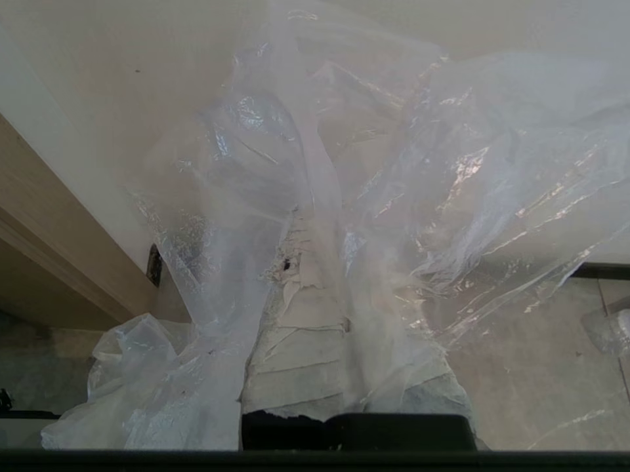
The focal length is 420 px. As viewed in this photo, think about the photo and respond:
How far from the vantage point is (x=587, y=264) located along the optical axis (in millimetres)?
786

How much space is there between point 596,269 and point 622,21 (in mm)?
568

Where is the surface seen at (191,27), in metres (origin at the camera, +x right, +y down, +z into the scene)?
(-0.110, -0.186, 0.370)

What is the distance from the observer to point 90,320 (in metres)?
0.661

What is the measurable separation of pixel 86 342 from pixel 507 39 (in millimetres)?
754

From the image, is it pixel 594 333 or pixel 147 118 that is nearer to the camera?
pixel 147 118

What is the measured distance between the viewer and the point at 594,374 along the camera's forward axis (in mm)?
744

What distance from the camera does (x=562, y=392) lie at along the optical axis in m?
0.722

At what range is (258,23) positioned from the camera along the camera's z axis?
35.5 cm

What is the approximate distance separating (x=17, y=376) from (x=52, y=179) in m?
0.428

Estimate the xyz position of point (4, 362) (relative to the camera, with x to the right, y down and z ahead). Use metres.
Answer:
(-0.532, 0.216, 0.691)

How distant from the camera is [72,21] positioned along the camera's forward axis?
0.364 m

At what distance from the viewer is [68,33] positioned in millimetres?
375

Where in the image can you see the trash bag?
(431, 164)

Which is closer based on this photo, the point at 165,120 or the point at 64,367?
the point at 165,120

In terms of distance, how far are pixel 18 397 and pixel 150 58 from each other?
0.609 m

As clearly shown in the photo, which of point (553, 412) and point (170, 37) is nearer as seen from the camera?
point (170, 37)

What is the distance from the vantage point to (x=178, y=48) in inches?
15.39
